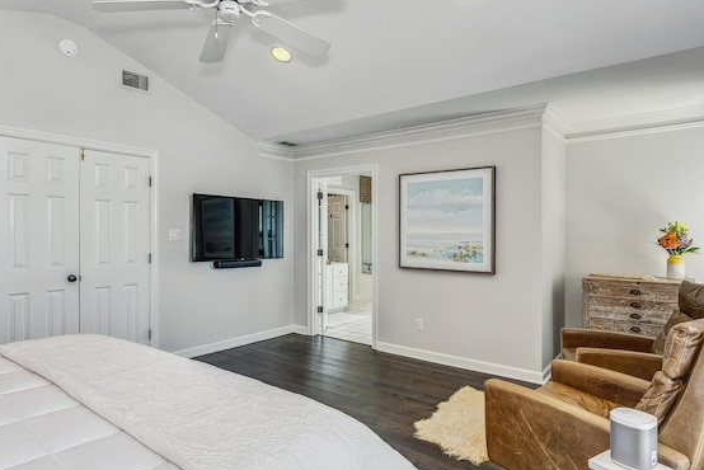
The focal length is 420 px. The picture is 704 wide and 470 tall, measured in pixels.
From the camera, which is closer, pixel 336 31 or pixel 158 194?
pixel 336 31

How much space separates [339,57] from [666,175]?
3259 mm

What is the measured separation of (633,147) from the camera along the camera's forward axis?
4.22m

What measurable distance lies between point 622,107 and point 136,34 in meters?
4.35

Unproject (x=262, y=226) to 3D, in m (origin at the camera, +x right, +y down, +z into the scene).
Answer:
(-1.07, -0.10, 4.98)

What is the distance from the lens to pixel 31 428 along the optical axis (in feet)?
4.40

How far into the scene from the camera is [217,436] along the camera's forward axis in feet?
4.19

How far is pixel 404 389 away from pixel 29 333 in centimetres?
311

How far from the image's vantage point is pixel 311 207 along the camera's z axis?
18.0 ft

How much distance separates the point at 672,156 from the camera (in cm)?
404

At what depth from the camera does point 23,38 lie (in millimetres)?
3254

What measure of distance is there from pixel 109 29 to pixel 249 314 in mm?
3213

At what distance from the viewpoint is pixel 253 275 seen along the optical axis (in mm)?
5082

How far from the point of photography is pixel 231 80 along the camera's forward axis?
399 centimetres

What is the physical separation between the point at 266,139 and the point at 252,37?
69.2 inches

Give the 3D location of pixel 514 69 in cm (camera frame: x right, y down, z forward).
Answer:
(118, -121, 311)

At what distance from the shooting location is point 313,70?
11.8 feet

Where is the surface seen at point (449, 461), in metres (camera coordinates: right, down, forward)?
(0.57, 1.34, 2.49)

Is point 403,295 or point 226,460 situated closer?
point 226,460

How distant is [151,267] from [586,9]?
4047mm

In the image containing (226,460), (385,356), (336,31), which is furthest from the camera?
(385,356)

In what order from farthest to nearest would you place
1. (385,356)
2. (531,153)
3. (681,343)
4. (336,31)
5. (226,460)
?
(385,356) > (531,153) > (336,31) > (681,343) > (226,460)
